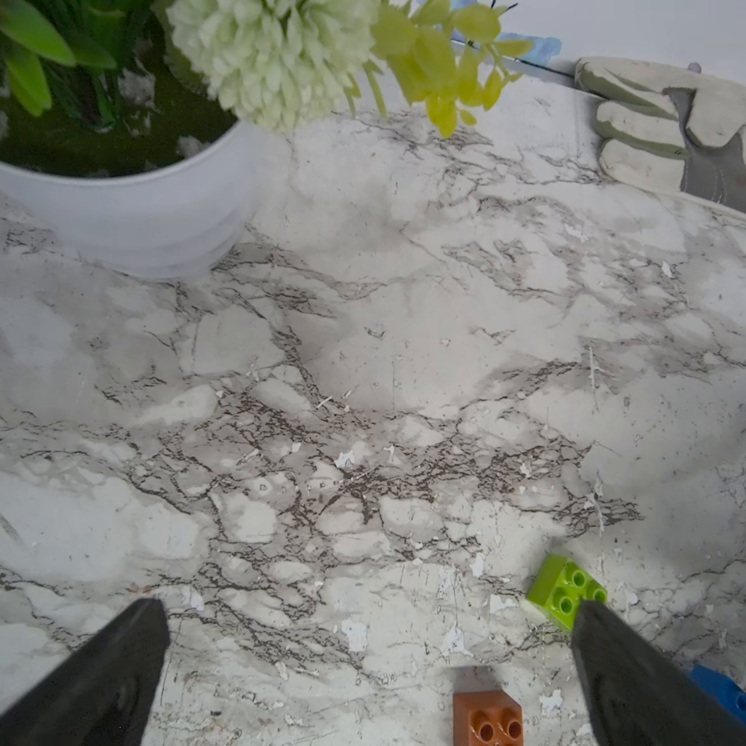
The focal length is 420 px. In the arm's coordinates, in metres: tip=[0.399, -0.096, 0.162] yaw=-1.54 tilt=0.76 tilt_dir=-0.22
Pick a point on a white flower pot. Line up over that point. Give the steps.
White flower pot: pixel (155, 224)
Where the gripper would land: (302, 548)
Error right in the image ~ -0.070 m
Error up in the image ~ 0.122 m
Image right, in the arm's axes = (cos(yaw), sin(yaw)) = (cos(-1.54), sin(-1.54)) = (0.031, -1.000)
Image up, in the arm's axes = (-sin(yaw), cos(yaw)) = (1.000, 0.031)
Move = error right * image right + error up * image up = -0.070 * (0.031, -1.000) + 0.122 * (1.000, 0.031) = (0.120, 0.074) m
Goal = tip + move = (0.399, -0.096) + (0.120, 0.074) = (0.519, -0.022) m
Distance to move = sqrt(0.120**2 + 0.074**2) = 0.141 m
Lined up to begin with (within 0.02 m)? 0.141 >= 0.02, so no
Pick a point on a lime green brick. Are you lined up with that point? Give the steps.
Lime green brick: pixel (562, 584)
Where the gripper would land: (302, 548)
Error right in the image ~ 0.148 m
Error up in the image ~ -0.020 m
Image right, in the arm's axes = (cos(yaw), sin(yaw)) = (cos(-1.54), sin(-1.54)) = (0.031, -1.000)
Image up, in the arm's axes = (-sin(yaw), cos(yaw)) = (1.000, 0.031)
Move = error right * image right + error up * image up = 0.148 * (0.031, -1.000) + (-0.020) * (1.000, 0.031) = (-0.015, -0.149) m
Goal = tip + move = (0.399, -0.096) + (-0.015, -0.149) = (0.384, -0.245) m
Distance to move = sqrt((-0.015)**2 + (-0.149)**2) = 0.150 m
Lined up (within 0.02 m)? 0.150 >= 0.02, so no
